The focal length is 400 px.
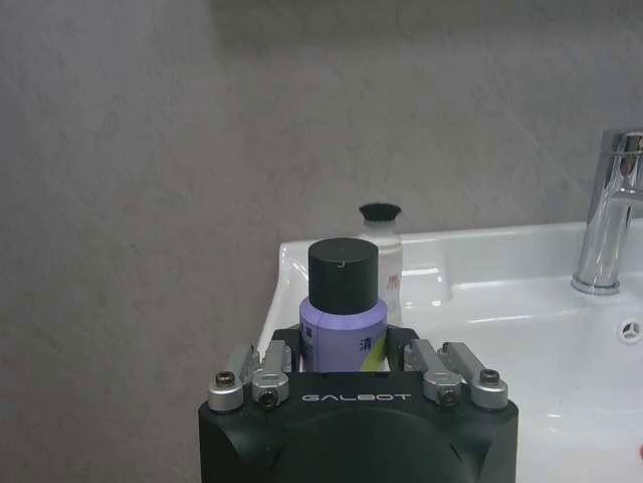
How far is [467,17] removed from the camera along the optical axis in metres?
0.47

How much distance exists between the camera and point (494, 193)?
52.7cm

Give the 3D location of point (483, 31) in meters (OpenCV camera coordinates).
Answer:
(0.194, -0.258, 0.473)

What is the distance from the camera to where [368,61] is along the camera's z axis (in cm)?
48.2

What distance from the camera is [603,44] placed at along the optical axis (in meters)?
0.48

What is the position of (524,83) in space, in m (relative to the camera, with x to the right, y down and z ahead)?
(0.251, -0.203, 0.490)

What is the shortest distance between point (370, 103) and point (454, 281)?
0.26 metres

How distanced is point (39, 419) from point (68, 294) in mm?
230

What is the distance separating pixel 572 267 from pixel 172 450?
2.174ft

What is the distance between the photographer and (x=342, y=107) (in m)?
0.50

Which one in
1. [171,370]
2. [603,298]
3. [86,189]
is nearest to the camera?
[603,298]

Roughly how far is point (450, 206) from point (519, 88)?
16.8 centimetres

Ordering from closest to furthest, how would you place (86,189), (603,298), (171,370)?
(603,298), (86,189), (171,370)

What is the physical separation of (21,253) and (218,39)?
0.40 meters

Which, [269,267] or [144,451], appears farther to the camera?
[144,451]

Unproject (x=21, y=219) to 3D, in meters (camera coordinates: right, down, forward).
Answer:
(-0.411, -0.036, 0.535)

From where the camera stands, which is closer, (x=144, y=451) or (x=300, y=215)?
(x=300, y=215)

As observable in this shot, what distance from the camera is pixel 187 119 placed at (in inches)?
19.67

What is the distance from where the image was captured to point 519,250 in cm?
52.4

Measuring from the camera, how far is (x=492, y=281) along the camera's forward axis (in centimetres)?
52.6

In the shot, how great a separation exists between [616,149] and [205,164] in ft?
1.58

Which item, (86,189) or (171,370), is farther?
(171,370)

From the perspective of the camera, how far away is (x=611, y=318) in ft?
1.46
